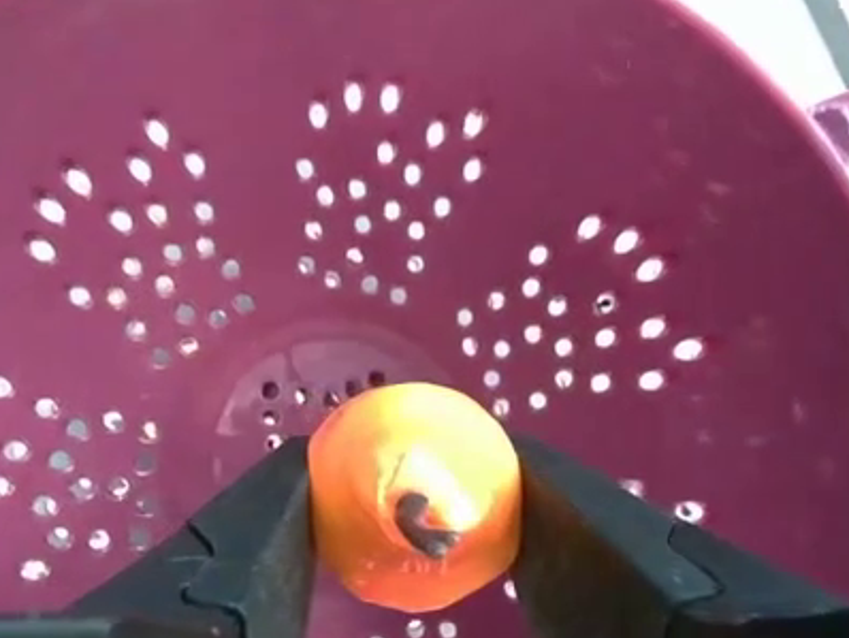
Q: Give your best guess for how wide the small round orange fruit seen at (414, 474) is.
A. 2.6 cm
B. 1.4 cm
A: A
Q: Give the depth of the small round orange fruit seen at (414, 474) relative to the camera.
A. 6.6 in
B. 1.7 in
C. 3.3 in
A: C
